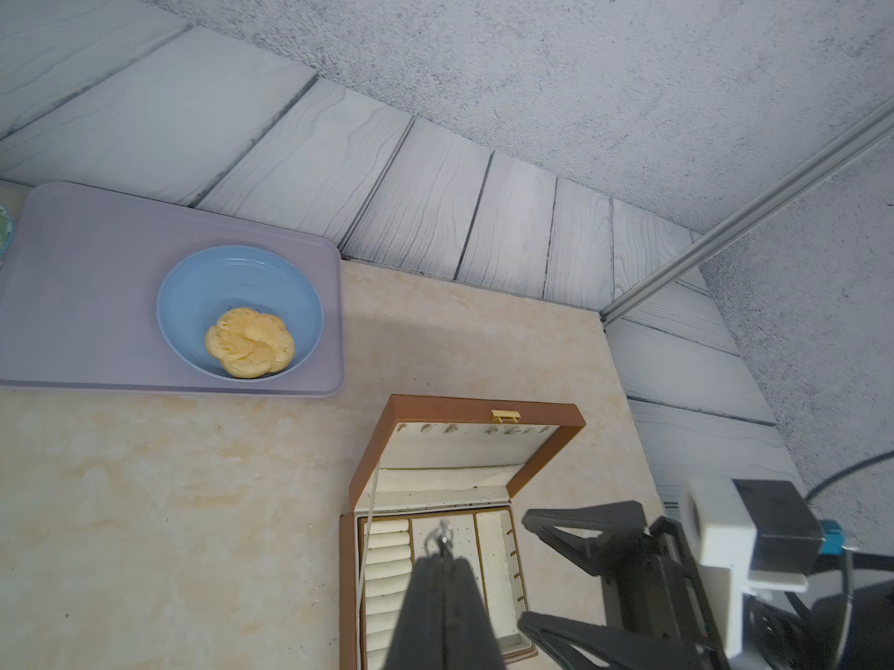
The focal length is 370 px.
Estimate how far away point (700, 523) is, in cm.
17.4
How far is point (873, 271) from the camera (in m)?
0.570
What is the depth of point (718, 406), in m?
0.707
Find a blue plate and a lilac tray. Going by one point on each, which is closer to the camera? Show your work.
Blue plate: pixel (239, 283), depth: about 52.9 cm
Lilac tray: pixel (83, 291), depth: about 44.2 cm
Comparison: 44.2 < 52.9
Closer to the camera: lilac tray
